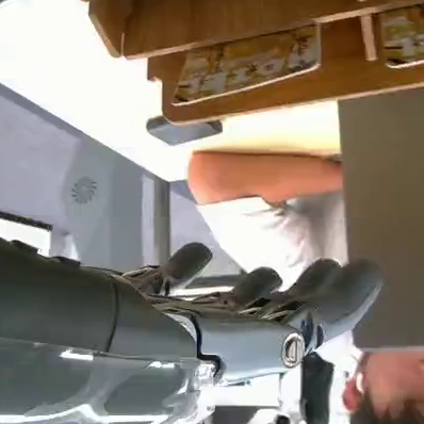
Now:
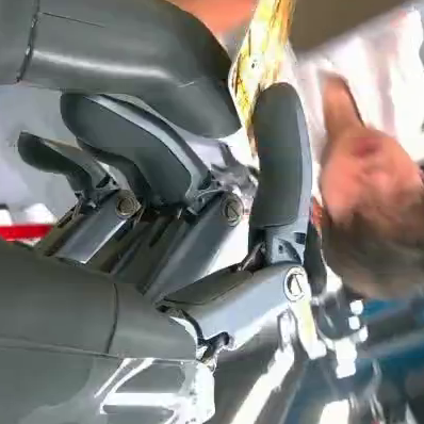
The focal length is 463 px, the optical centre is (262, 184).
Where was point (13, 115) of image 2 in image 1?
[84, 167]
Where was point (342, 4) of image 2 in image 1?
[420, 302]
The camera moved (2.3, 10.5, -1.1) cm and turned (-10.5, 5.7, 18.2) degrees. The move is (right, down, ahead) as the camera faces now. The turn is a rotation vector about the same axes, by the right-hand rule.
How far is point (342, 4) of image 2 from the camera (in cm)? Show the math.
In image 1: (420, 302)
Lens distortion: small
Corrected for the turn = (420, 302) rotated by (10.5, -5.7, -18.2) degrees = (382, 169)
Disparity in y = 169 - 4 = 165 px
Pixels from centre = 169 - 184 = -15 px
Depth = (focal length × move down - pixels from centre × move ahead) / disparity = (463 × 10.5 - (-15) × (-1.1)) / 165 = (4861.5 - 16.5) / 165 = 4845 / 165 = 29.4 cm
